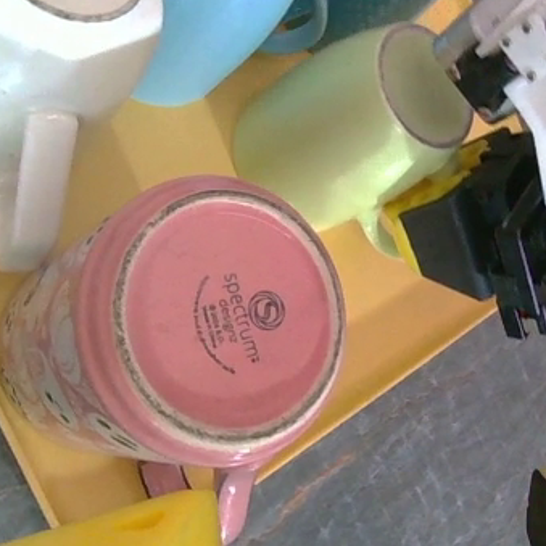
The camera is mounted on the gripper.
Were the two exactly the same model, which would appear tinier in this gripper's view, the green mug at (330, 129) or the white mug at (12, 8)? The green mug.
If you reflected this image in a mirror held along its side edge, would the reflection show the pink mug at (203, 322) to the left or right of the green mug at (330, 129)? Right.
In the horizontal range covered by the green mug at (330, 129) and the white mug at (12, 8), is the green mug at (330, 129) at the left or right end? Right.
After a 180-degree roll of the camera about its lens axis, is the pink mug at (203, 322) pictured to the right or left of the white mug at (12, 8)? Left.
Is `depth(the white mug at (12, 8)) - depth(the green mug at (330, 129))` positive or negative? Negative.
